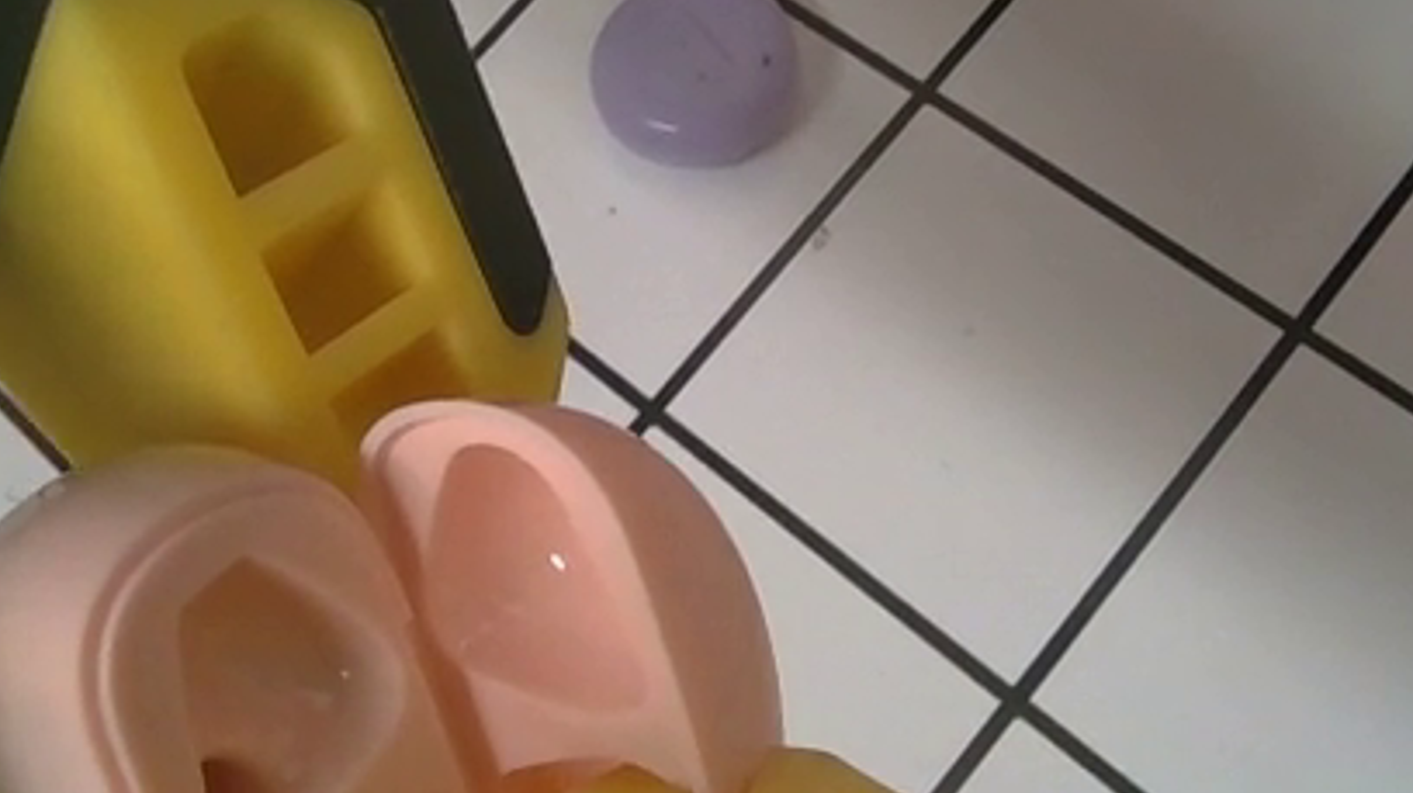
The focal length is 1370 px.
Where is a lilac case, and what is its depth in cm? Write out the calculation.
Pixel: (694, 67)
Edge pixels: (590, 69), (801, 69)
Apparent size = 801 - 590 = 211 px
Real size ~ 5.0 cm
Distance = focal length * real size / apparent size = 1370 * 5.0 / 211 = 32.5 cm
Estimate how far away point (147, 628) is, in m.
0.072
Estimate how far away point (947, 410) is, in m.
0.299
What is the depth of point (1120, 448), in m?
0.290
